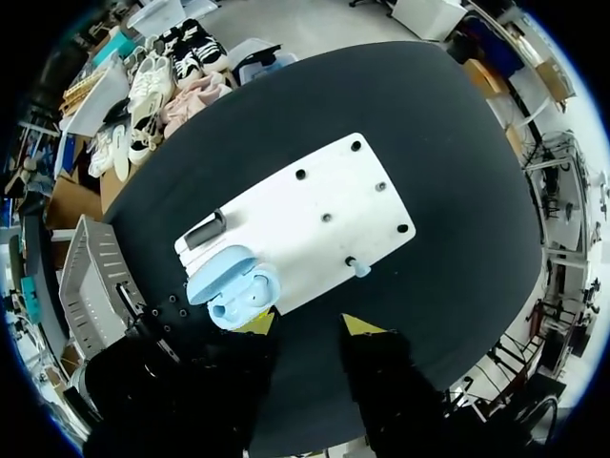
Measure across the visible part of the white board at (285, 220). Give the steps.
True size ≈ 15.8 cm
Edges: (263, 181), (325, 291)
Apparent size = sqrt((325 - 263)^2 + (291 - 181)^2) = 126 px
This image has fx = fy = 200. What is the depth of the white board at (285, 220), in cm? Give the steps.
Depth = focal length * true size / apparent size = 200 * 15.8 / 126 = 25.1 cm
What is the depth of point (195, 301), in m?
0.098
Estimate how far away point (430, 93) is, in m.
0.238
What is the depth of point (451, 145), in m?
0.244
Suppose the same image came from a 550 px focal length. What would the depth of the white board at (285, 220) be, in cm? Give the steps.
Depth = focal length * true size / apparent size = 550 * 15.8 / 126 = 69.0 cm
